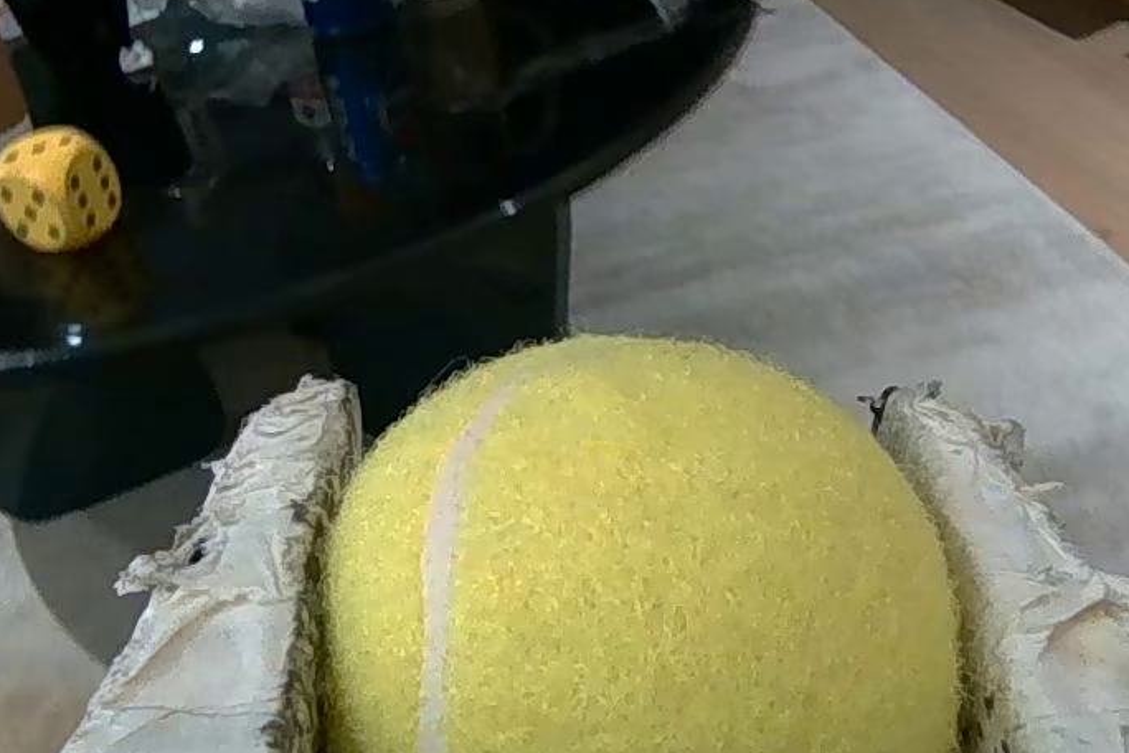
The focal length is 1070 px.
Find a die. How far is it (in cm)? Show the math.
Position in the image: (51, 177)
Edges: (28, 136), (83, 247)
Apparent size = √((83 − 28)² + (247 − 136)²) = 124 px
True size ≈ 6.6 cm
Distance from the camera = focal length × true size / apparent size = 1070 × 6.6 / 124 = 57.0 cm
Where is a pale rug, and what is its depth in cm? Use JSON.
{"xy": [822, 235], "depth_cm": 125.7}
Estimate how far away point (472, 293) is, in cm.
87.0
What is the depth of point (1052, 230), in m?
1.208
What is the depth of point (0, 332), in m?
0.554
